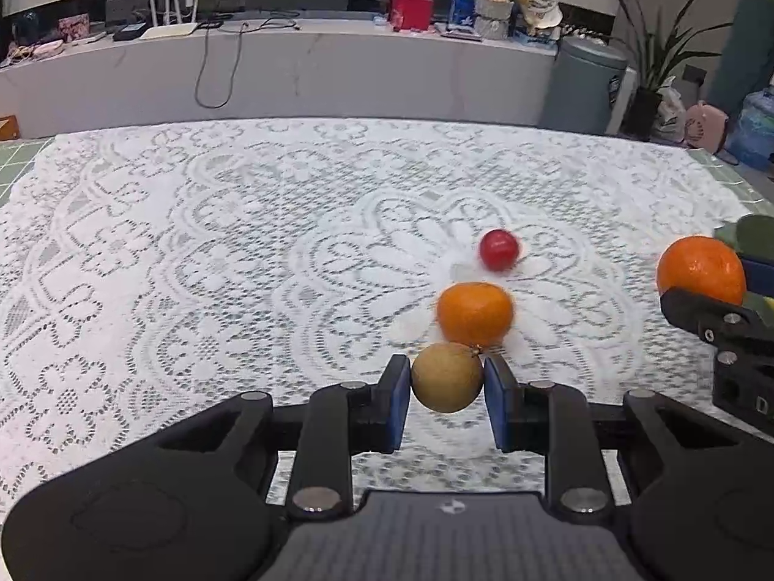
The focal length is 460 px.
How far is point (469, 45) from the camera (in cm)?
147.5
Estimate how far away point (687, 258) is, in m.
0.195
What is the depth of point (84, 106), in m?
1.171
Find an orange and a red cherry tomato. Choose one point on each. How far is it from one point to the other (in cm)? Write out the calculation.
Orange: at (475, 314), depth ≈ 25.2 cm
Red cherry tomato: at (498, 250), depth ≈ 32.4 cm
Difference across the image ≈ 4.2 cm
Depth difference = 32.4 − 25.2 = 7.2 cm
Distance = √(difference across the image² + depth difference²) = √(4.2² + 7.2²) = 8.3 cm
